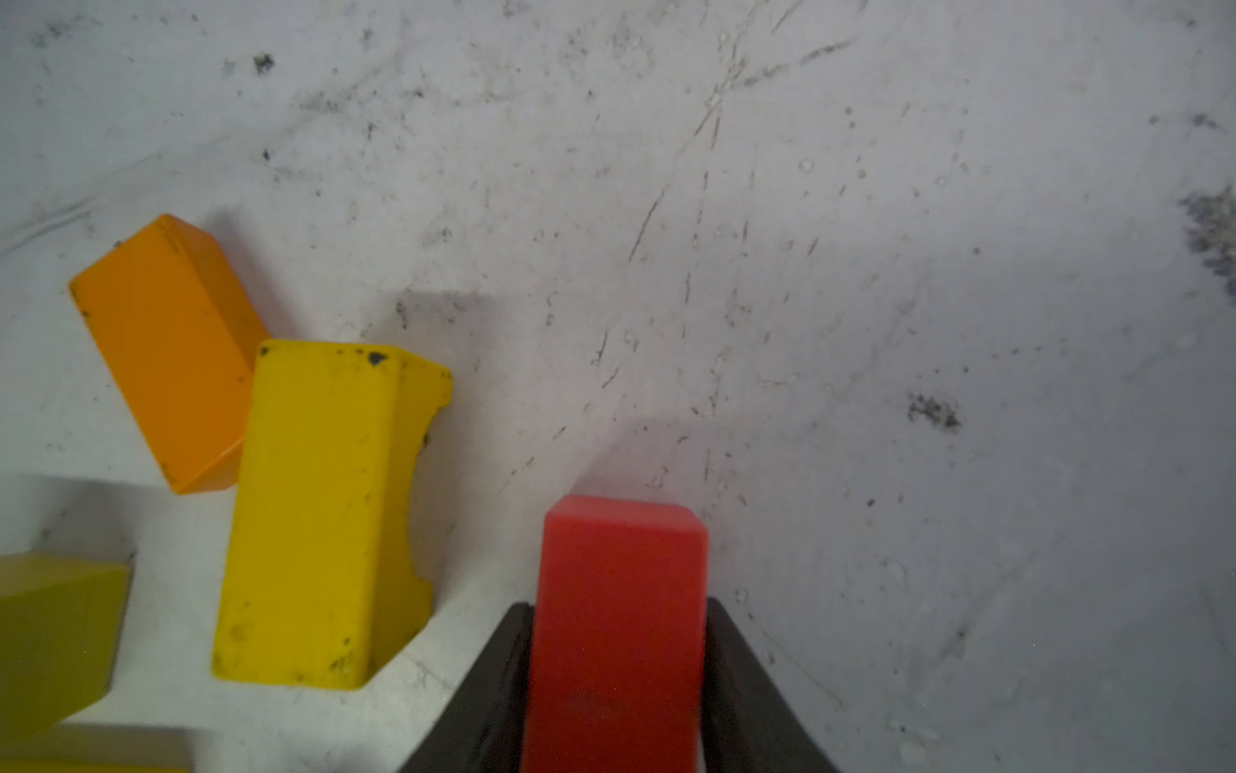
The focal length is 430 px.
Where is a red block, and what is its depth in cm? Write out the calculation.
Location: (615, 674)
Opposite edges: (533, 633), (703, 647)
Size in the image = sqrt((703 - 533)^2 + (647 - 633)^2) = 171 px
Physical size: about 3.0 cm
Distance = focal length * physical size / size in the image = 430 * 3.0 / 171 = 7.5 cm
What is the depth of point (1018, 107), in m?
0.114
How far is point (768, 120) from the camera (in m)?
0.116
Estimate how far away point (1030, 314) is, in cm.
10.8
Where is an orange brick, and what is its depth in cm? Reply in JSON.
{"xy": [174, 323], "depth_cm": 10.2}
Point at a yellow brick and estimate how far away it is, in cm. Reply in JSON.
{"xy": [324, 605], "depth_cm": 8.0}
